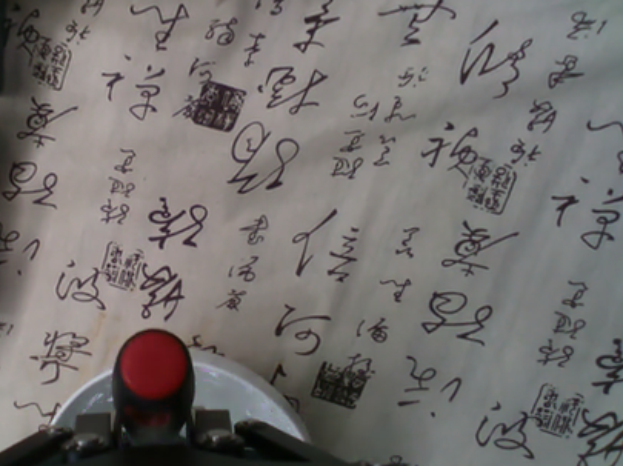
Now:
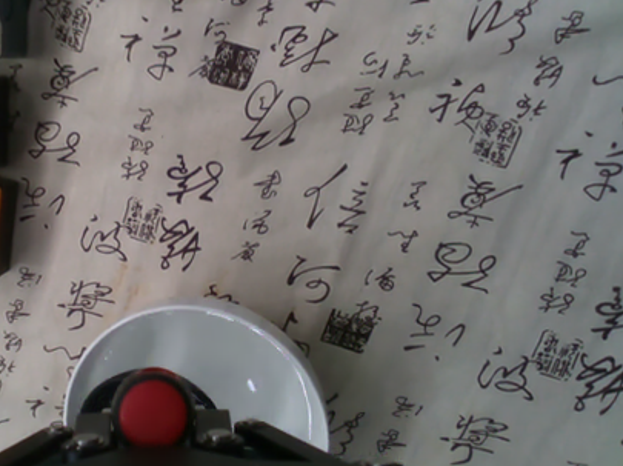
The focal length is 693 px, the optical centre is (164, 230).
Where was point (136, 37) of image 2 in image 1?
[117, 76]
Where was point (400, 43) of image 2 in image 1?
[391, 86]
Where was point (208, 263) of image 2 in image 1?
[192, 312]
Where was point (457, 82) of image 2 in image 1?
[450, 126]
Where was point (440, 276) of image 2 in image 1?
[435, 327]
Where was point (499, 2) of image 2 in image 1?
[491, 45]
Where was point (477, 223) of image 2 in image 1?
[472, 272]
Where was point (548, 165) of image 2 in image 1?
[544, 212]
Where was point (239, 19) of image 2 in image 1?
[225, 58]
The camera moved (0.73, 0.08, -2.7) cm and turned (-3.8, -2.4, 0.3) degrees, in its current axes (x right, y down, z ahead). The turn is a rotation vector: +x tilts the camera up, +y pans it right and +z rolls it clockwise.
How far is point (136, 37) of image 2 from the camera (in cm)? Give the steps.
Match in image 1: (117, 76)
Lens distortion: small
Without the rotation = (117, 76) rotated by (3.8, 2.4, -0.3) degrees = (145, 28)
Disparity in x = 145 - 136 = 9 px, too small to triangulate
Estimated depth: about 50.1 cm
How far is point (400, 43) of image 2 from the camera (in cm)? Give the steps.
Match in image 1: (391, 86)
Lens distortion: small
Without the rotation = (391, 86) rotated by (3.8, 2.4, -0.3) degrees = (427, 33)
Disparity in x = 427 - 400 = 27 px
Pixels from centre = 427 - 164 = 263 px
Depth = (focal length * move right - pixels from centre * move ahead) / disparity = (693 * 0.73 - 263 * (-2.7)) / 27 = (505.89 - (-710.1)) / 27 = 1215.99 / 27 = 45.0 cm
